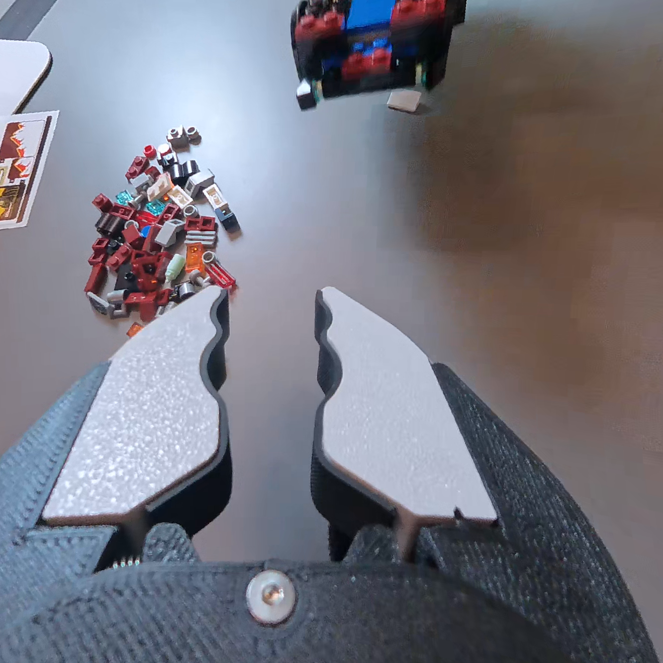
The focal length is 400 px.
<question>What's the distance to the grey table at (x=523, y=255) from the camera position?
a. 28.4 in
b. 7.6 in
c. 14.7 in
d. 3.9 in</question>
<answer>b</answer>
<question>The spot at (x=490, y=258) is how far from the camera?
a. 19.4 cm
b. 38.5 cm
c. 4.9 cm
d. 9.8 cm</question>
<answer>a</answer>
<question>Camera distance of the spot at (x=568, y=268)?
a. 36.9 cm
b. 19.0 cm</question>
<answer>b</answer>
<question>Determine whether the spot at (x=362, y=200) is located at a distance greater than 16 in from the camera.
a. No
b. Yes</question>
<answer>a</answer>
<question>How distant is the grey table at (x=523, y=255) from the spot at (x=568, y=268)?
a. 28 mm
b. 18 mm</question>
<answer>b</answer>
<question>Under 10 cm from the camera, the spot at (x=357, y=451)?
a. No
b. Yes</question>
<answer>b</answer>
